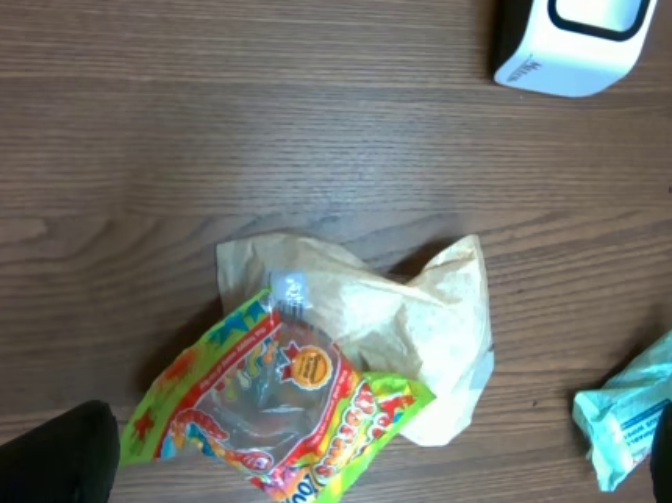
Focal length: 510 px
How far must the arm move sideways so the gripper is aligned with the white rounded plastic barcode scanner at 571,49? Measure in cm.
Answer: 12.8 cm right
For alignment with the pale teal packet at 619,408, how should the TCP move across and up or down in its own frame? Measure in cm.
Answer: 18.7 cm right; 20.9 cm down
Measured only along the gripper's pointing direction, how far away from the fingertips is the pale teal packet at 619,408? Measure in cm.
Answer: 22.7 cm
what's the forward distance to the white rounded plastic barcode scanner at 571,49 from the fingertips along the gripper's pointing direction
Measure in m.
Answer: 0.290 m
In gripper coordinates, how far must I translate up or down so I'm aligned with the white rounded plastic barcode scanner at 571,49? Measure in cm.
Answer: 4.5 cm up
